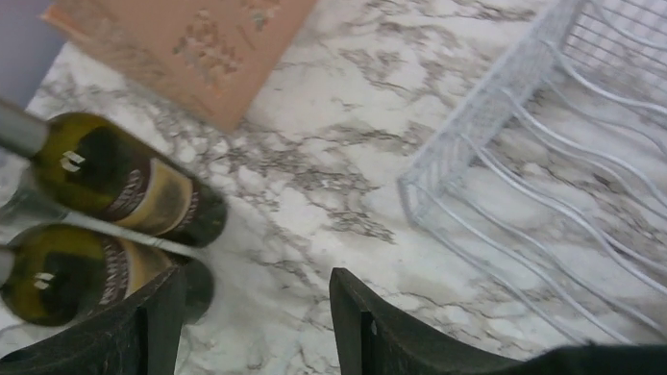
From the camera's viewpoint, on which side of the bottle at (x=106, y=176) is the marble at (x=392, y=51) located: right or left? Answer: right
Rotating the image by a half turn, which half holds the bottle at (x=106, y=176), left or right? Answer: right
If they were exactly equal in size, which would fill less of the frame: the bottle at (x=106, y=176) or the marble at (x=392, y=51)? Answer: the marble
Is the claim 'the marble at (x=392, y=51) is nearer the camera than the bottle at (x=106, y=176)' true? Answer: no
